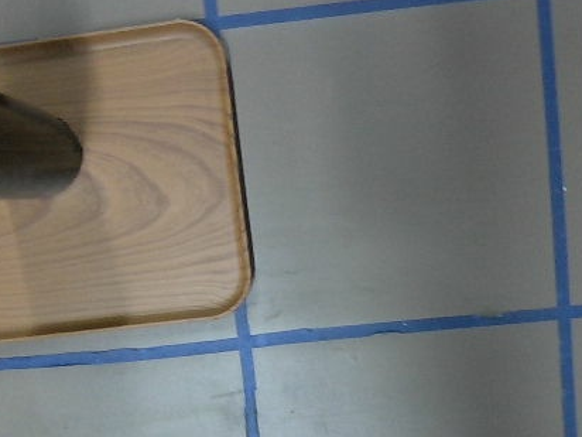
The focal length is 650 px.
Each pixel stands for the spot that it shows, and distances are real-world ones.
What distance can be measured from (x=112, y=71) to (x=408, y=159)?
0.761ft

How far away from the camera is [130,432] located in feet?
1.658

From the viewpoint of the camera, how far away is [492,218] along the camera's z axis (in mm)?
490

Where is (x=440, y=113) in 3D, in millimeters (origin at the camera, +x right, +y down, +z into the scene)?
(110, -77, 490)

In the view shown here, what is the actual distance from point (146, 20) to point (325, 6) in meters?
0.134

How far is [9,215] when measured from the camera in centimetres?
50.5

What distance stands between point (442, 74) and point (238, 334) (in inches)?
9.78

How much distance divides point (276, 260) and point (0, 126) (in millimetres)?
215

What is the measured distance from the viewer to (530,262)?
19.25 inches

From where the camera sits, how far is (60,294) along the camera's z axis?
0.504 m

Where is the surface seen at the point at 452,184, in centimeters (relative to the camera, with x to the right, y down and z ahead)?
(12.1, -2.5, 49.0)

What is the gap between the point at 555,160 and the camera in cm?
48.7

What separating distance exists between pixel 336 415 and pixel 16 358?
0.255 m

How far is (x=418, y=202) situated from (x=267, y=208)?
114 millimetres

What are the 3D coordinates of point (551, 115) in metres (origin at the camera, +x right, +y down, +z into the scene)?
(0.192, -0.076, 0.486)

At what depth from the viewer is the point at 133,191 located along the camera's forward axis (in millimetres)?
499

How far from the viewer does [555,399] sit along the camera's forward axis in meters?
0.490

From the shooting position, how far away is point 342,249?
1.624 feet
